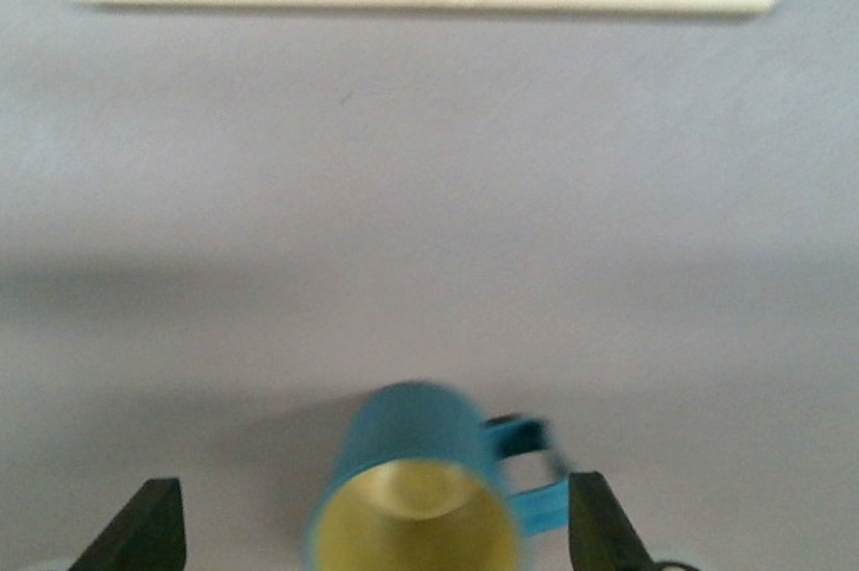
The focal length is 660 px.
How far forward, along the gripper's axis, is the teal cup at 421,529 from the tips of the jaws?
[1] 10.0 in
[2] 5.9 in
[2]
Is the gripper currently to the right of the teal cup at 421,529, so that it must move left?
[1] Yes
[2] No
[2]
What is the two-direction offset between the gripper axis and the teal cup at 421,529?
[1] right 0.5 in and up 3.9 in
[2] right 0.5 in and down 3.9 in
[2]
